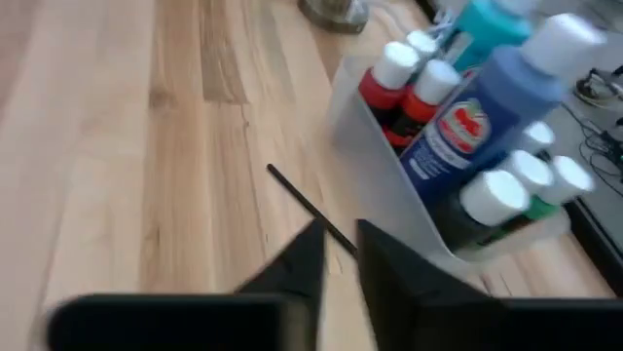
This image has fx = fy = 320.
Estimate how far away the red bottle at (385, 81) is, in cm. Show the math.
Actual size ≈ 3.1 cm
Endpoints: (365, 74), (404, 89)
Apparent size = √((404 - 365)² + (89 - 74)²) = 42 px
Depth = focal length · actual size / apparent size = 320 · 3.1 / 42 = 23.6 cm
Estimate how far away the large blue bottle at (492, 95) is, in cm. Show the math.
Actual size ≈ 4.3 cm
Endpoints: (475, 75), (523, 129)
Apparent size = √((523 - 475)² + (129 - 75)²) = 72 px
Depth = focal length · actual size / apparent size = 320 · 4.3 / 72 = 19.1 cm
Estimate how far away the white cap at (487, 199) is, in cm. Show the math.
Actual size ≈ 3.3 cm
Endpoints: (466, 212), (519, 182)
Apparent size = √((519 - 466)² + (212 - 182)²) = 61 px
Depth = focal length · actual size / apparent size = 320 · 3.3 / 61 = 17.3 cm
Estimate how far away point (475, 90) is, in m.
0.192
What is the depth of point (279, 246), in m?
0.225
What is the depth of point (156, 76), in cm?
27.7
